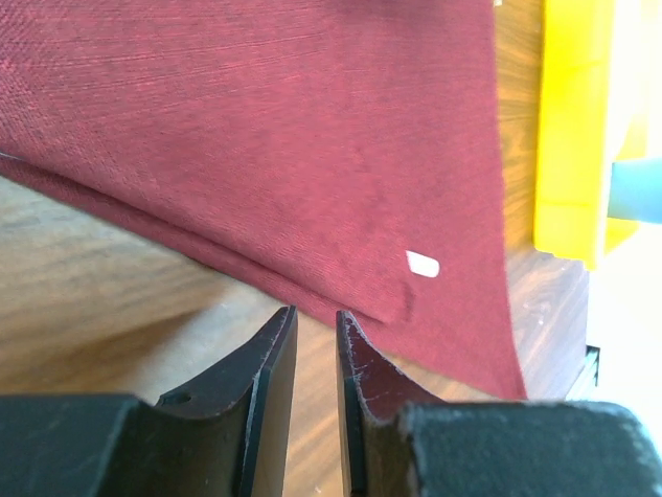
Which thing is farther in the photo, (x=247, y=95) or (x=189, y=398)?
(x=247, y=95)

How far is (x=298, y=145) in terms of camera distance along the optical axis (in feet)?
0.602

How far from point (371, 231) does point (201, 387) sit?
0.525ft

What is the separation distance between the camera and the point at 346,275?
0.700 ft

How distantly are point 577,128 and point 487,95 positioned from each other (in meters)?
0.118

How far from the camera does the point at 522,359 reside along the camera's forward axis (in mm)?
434

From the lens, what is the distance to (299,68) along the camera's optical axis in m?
0.180

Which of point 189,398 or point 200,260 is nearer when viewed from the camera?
point 189,398

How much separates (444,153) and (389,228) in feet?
0.251

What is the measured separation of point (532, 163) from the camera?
393 mm

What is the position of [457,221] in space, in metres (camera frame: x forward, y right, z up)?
(0.295, 0.092, 0.020)

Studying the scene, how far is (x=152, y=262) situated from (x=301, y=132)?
0.086m

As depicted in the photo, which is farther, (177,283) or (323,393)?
(323,393)

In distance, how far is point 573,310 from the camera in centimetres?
56.8

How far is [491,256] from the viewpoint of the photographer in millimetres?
343

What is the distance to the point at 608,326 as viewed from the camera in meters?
0.682

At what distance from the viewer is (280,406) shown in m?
0.097

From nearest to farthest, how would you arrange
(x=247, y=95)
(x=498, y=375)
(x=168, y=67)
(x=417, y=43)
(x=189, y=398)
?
(x=189, y=398) → (x=168, y=67) → (x=247, y=95) → (x=417, y=43) → (x=498, y=375)

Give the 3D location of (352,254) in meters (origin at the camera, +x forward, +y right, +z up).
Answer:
(0.216, 0.012, -0.003)

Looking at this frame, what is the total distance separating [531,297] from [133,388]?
0.405m

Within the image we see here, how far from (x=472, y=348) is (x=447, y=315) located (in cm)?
5.6

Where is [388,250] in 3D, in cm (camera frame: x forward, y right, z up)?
(23.9, 3.4, -0.1)

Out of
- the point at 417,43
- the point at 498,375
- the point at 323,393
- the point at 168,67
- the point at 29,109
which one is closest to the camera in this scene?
the point at 29,109
